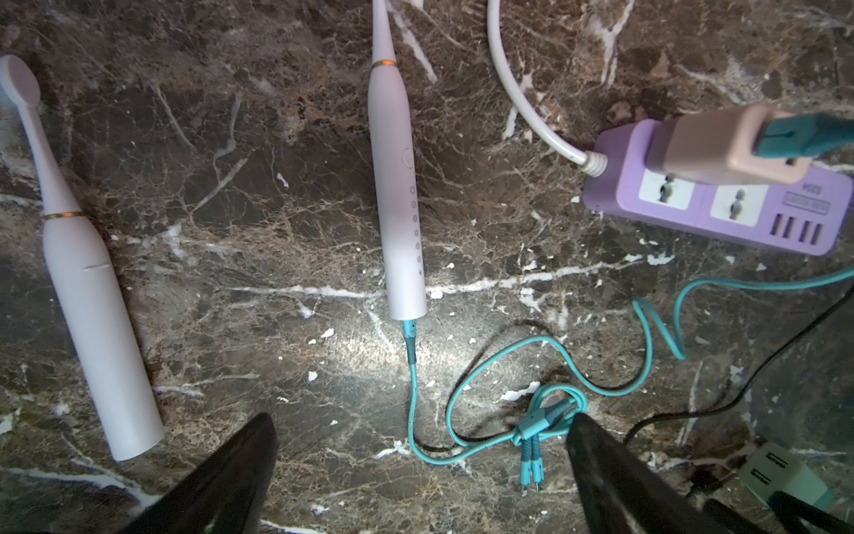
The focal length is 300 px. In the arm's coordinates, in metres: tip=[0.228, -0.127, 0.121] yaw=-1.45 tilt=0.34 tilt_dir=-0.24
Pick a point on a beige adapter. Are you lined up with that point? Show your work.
Beige adapter: pixel (701, 147)
Going straight down, the gripper lands at: (401, 324)
Error right in the picture: about 0.139 m
Error up in the picture: about 0.091 m
Picture right, in the arm's axes = (cos(yaw), sin(yaw)) = (cos(-1.45), sin(-1.45)) = (0.121, -0.993)
Picture up, in the arm's axes = (-sin(yaw), cos(yaw)) = (0.993, 0.121)
Move = error right * picture right + error up * picture up = 0.139 * (0.121, -0.993) + 0.091 * (0.993, 0.121) = (0.107, -0.127) m
New position = tip + move = (0.228, -0.127) + (0.107, -0.127) = (0.335, -0.254) m
Length of the move = sqrt(0.107^2 + (-0.127)^2) = 0.166 m
Lined up (within 0.02 m)? 0.166 >= 0.02, so no
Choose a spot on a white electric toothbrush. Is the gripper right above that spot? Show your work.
White electric toothbrush: pixel (387, 91)
Going straight down, the gripper lands at: (401, 324)
Error right in the picture: about -0.006 m
Error up in the picture: about 0.124 m
Picture right, in the arm's axes = (cos(yaw), sin(yaw)) = (cos(-1.45), sin(-1.45)) = (0.121, -0.993)
Picture up, in the arm's axes = (-sin(yaw), cos(yaw)) = (0.993, 0.121)
Move = error right * picture right + error up * picture up = -0.006 * (0.121, -0.993) + 0.124 * (0.993, 0.121) = (0.122, 0.021) m
New position = tip + move = (0.228, -0.127) + (0.122, 0.021) = (0.350, -0.106) m
Length of the move = sqrt(0.122^2 + 0.021^2) = 0.124 m
Lined up (within 0.02 m)? 0.124 >= 0.02, so no
